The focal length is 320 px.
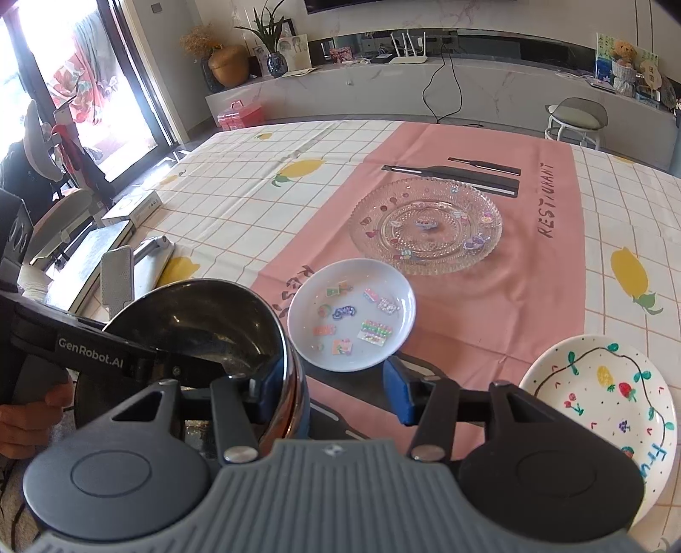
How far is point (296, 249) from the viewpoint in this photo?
326 millimetres

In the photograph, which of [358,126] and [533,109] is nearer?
[358,126]

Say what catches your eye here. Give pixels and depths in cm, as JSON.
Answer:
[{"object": "white dish", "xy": [353, 315], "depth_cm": 24.6}]

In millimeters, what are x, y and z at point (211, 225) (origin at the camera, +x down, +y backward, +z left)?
(-82, -402, 166)

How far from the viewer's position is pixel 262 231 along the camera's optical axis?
36.4cm

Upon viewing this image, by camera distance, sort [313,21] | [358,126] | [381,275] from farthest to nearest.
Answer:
[313,21]
[358,126]
[381,275]

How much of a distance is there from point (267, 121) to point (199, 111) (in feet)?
2.647

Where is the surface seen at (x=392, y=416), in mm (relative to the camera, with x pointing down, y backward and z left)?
(84, -193, -37)

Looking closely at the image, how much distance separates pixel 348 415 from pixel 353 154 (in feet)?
1.209

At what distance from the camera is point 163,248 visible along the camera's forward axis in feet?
1.256

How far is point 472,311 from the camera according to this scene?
23.0 centimetres

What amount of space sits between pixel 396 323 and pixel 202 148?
26.39 inches

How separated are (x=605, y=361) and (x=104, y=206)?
161.2 cm

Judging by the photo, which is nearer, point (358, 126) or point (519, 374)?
point (519, 374)

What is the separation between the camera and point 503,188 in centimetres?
31.9

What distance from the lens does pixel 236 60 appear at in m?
1.824

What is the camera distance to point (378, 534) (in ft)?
0.120

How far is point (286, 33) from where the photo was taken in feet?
5.321
